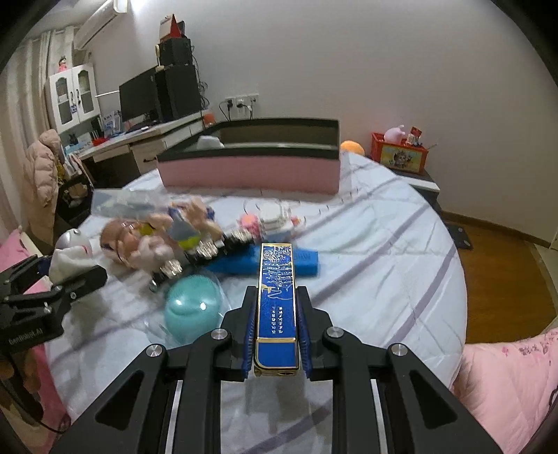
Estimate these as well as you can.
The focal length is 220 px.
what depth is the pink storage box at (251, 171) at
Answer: 0.27m
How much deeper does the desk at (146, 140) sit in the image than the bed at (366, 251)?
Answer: 0.78m
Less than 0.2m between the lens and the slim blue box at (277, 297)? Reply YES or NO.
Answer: YES
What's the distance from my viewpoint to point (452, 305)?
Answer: 0.12m
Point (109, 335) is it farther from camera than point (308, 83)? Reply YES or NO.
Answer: NO
